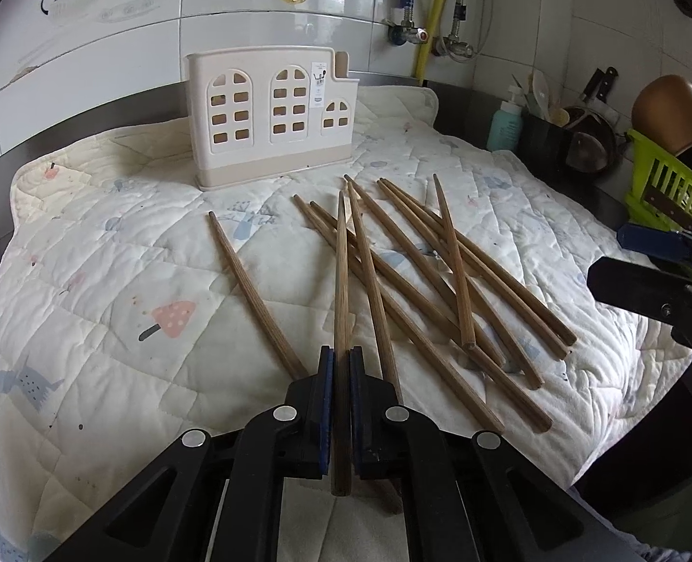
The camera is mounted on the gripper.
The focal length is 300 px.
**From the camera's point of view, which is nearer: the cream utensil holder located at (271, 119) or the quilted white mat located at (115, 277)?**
The quilted white mat

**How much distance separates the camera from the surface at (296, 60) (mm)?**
Approx. 227 millimetres

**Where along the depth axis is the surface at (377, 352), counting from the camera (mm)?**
Approx. 145 millimetres

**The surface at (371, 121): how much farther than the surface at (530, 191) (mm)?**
Approx. 135 millimetres

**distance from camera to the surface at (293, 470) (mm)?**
Approx. 66 millimetres

